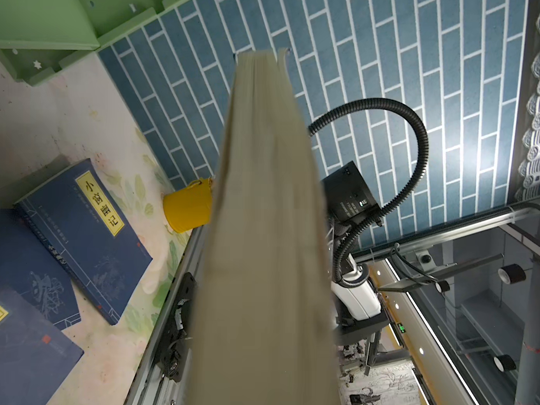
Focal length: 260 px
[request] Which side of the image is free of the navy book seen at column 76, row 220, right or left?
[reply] right
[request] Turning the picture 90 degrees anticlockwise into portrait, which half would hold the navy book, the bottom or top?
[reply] bottom
